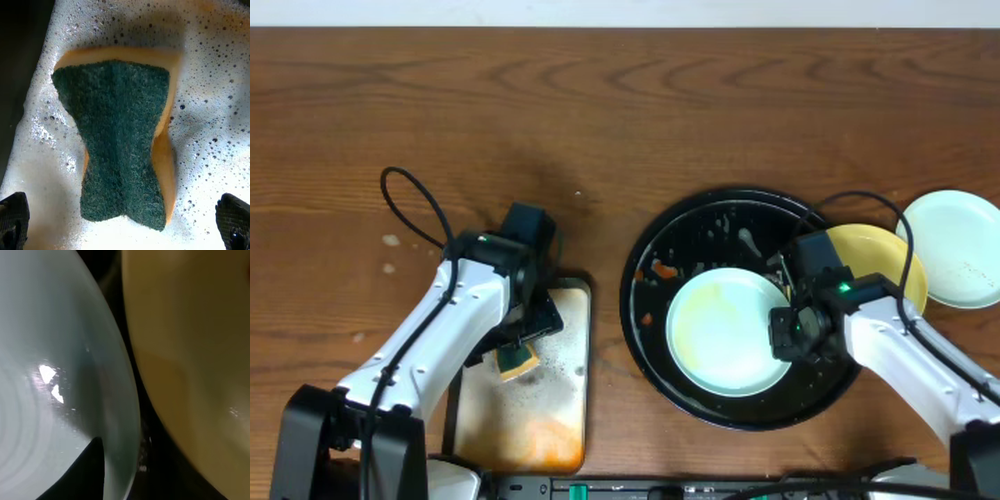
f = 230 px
What advance is still needed to bring the fingertips level with the sponge at (121, 139) (cm)?
=> About 1.8 centimetres
In the wrist view, how should the gripper be shifted to sit in line with the sponge at (121, 139) (cm)?
=> 0.1 centimetres to the right, 2.2 centimetres up
